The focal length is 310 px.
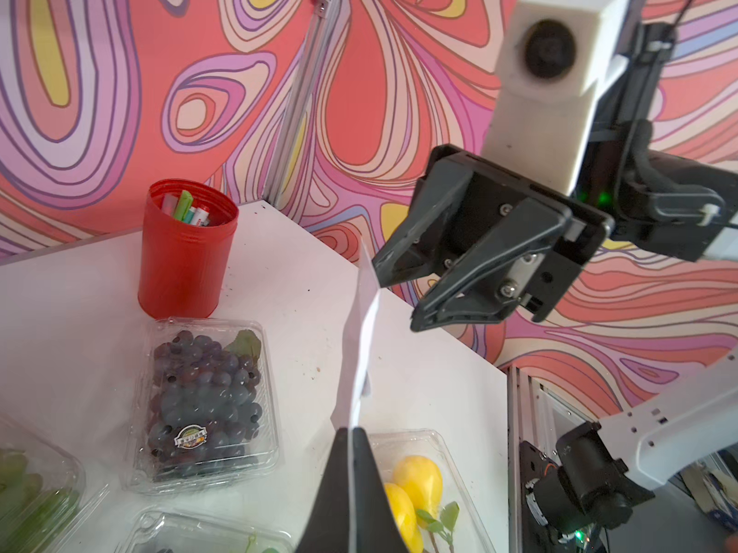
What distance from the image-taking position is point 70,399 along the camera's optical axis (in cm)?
29.9

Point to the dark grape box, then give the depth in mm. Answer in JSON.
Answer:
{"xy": [205, 402], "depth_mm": 292}

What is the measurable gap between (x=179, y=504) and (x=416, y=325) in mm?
301

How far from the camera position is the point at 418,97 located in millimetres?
647

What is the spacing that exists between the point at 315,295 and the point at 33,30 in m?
0.49

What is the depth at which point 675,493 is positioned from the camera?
0.66m

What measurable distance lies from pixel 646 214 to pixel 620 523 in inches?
14.75

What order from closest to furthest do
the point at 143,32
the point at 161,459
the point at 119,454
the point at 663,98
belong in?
the point at 161,459
the point at 119,454
the point at 143,32
the point at 663,98

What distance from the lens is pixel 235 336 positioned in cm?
39.4

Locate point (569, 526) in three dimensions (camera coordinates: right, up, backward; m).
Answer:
(0.260, -0.306, -0.429)

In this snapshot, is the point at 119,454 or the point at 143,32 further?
the point at 143,32

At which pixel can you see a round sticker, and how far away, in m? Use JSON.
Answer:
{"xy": [190, 436], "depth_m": 0.266}

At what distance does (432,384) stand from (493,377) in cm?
18.2

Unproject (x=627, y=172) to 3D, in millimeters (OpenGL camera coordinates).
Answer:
(179, 68, -227)

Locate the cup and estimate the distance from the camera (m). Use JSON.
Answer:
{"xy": [187, 249], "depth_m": 0.357}

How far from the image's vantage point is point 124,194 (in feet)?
1.61

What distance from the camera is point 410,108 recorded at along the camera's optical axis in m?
0.66

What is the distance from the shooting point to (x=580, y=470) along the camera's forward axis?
1.348ft

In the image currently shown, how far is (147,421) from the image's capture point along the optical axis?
26.9 cm

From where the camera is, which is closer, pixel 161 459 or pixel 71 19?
pixel 161 459
